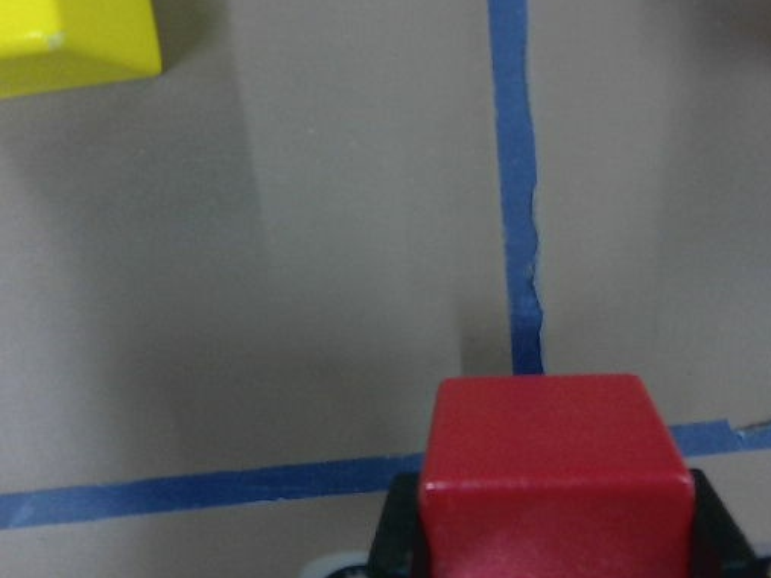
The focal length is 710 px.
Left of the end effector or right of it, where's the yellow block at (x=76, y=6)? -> left
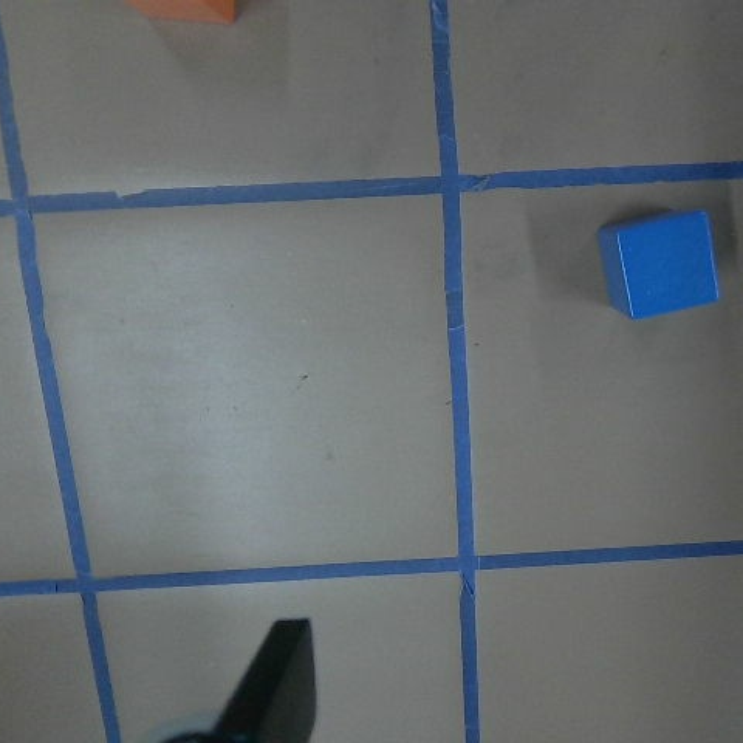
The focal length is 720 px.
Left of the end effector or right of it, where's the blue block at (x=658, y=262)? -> right
